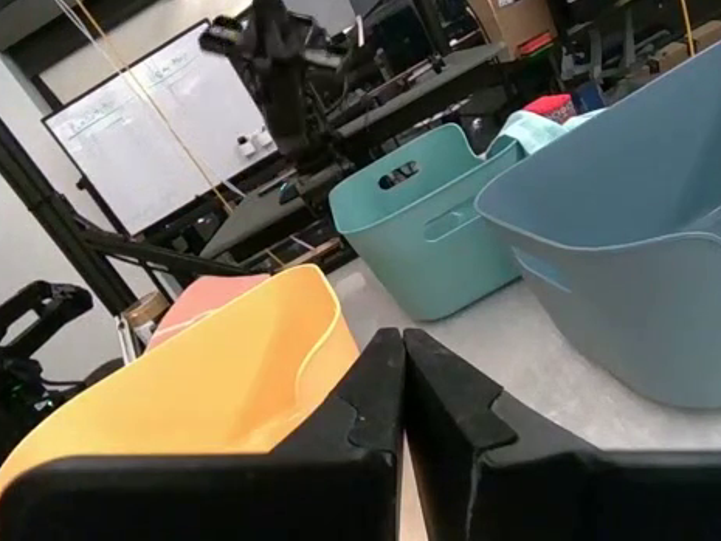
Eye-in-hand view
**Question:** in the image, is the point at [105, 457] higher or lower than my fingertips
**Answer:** Lower

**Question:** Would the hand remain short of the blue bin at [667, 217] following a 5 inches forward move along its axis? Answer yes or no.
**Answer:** Yes

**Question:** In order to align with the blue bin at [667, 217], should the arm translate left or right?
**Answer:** Right!

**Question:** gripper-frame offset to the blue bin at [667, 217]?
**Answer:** Right 9.0 inches; down 1.9 inches; forward 11.1 inches

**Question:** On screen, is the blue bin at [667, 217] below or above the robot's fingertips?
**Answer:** Above

